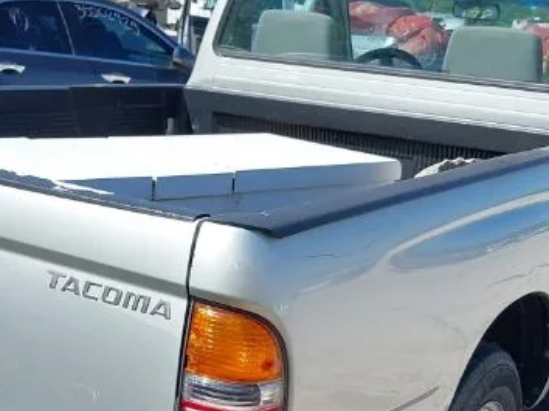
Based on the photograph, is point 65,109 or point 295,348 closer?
point 295,348

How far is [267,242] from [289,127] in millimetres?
2595

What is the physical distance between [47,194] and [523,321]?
191 cm

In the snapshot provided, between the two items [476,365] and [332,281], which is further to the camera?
[476,365]

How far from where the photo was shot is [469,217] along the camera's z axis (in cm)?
267

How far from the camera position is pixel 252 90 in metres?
4.67

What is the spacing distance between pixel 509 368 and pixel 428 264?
74 centimetres

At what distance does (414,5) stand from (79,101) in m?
1.49

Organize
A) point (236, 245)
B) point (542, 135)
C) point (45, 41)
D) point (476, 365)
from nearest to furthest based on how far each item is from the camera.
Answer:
point (236, 245)
point (476, 365)
point (542, 135)
point (45, 41)

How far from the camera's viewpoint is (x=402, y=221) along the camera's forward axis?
2.37 meters

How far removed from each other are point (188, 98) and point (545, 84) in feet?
5.25

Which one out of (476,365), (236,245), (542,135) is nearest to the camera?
(236,245)

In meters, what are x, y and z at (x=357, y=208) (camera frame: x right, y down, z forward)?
(0.18, 0.01, 2.23)

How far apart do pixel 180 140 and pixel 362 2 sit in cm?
130

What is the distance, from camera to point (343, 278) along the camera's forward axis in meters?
2.13

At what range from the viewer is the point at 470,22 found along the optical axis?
4361mm

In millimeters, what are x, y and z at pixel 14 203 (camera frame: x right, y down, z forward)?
(-543, -4, 2109)

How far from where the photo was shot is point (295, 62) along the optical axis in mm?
4616

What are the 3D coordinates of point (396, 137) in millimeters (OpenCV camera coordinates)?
(488, -272, 4221)

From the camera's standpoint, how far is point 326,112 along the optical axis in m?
4.34

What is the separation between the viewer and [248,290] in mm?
1885

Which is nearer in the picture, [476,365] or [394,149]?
[476,365]

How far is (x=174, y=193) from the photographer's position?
9.60 feet
